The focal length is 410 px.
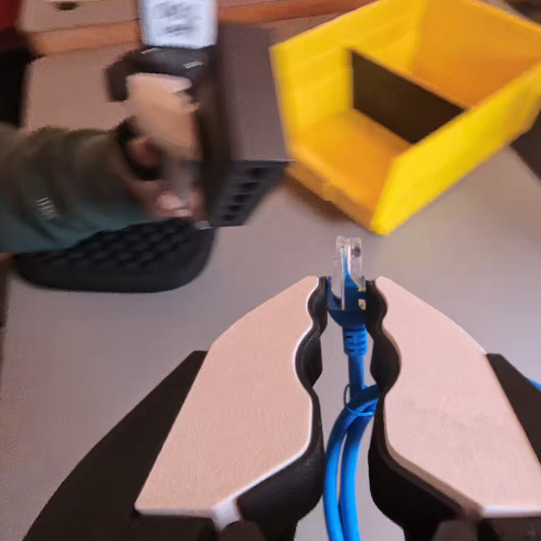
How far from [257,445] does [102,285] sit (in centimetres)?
37.2

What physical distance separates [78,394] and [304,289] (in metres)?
0.305

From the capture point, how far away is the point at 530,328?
1.075 ft

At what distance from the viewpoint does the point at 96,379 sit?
366mm

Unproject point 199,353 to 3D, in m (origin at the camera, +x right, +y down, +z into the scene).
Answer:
(-0.015, 0.020, 0.099)

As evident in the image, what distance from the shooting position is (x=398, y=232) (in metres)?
0.417

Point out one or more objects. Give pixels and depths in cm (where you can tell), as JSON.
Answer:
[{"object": "yellow bin", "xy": [442, 160], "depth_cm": 38.3}, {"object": "blue ethernet cord", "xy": [354, 355]}, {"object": "switch", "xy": [243, 117], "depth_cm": 16.6}]

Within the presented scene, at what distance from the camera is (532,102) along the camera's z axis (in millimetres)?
444

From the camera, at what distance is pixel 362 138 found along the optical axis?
1.685 ft

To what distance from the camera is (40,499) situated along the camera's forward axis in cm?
31.3

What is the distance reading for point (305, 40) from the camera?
0.467 m

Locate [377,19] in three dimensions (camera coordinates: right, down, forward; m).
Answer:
(0.134, -0.295, 0.504)

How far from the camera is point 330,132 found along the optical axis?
52.6 centimetres
